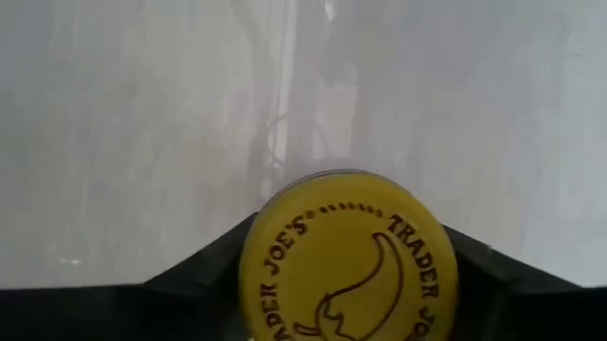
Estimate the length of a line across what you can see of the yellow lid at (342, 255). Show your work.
Actual span ≈ 4.7 cm
Edge pixels: (241, 255), (454, 255)
Apparent span = 454 - 241 = 213 px
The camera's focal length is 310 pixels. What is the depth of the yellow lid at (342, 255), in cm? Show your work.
Distance from the camera = focal length × actual span / apparent span = 310 × 4.7 / 213 = 6.8 cm
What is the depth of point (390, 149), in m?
0.174
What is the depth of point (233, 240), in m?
0.081
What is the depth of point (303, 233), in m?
0.068
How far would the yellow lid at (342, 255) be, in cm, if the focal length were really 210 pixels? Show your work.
Distance from the camera = focal length × actual span / apparent span = 210 × 4.7 / 213 = 4.6 cm
